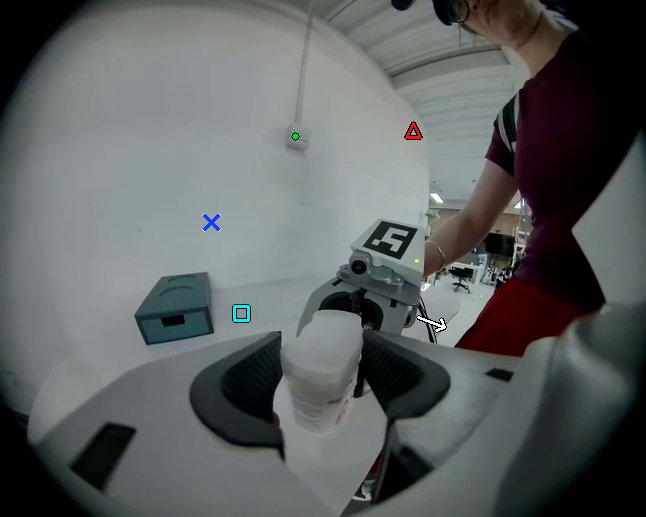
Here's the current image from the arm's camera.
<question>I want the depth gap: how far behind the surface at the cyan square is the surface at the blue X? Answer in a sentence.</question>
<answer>How much farther the surface at the blue X is than the surface at the cyan square from the camera: 6cm.</answer>
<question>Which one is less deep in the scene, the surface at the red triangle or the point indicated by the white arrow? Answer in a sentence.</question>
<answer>Checking the surface at the red triangle against the point indicated by the white arrow, the one with less depth is the point indicated by the white arrow.</answer>
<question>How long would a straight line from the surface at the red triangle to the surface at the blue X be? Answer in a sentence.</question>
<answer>A string stretched from the surface at the red triangle to the surface at the blue X would measure 209cm.</answer>
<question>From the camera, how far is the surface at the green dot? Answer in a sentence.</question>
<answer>The surface at the green dot has a depth from the camera of 48cm.</answer>
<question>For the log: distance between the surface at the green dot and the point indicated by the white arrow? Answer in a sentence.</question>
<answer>The distance of the surface at the green dot from the point indicated by the white arrow is about 81cm.</answer>
